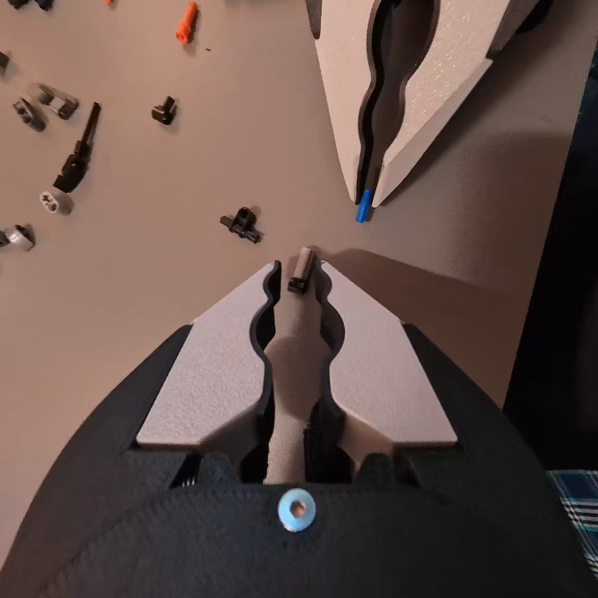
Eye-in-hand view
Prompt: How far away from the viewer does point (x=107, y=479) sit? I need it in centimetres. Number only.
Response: 5.7

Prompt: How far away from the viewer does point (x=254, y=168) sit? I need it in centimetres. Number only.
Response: 17.1

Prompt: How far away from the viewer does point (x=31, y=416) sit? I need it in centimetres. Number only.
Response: 17.9

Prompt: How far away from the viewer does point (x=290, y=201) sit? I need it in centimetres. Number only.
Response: 16.7

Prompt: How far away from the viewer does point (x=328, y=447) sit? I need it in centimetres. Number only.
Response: 15.1

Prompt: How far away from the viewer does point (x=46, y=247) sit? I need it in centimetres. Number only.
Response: 18.7

